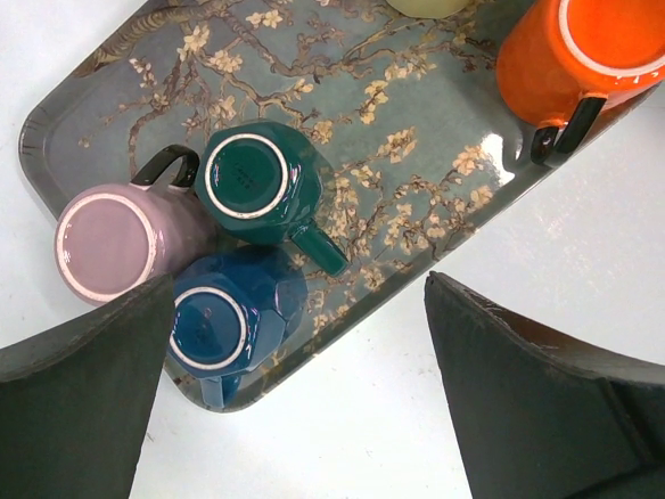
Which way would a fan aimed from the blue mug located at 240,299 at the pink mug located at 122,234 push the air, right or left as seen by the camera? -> left
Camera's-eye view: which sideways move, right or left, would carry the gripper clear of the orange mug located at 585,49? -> left
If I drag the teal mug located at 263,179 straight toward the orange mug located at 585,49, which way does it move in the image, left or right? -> right
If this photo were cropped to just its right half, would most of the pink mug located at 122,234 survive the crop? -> no
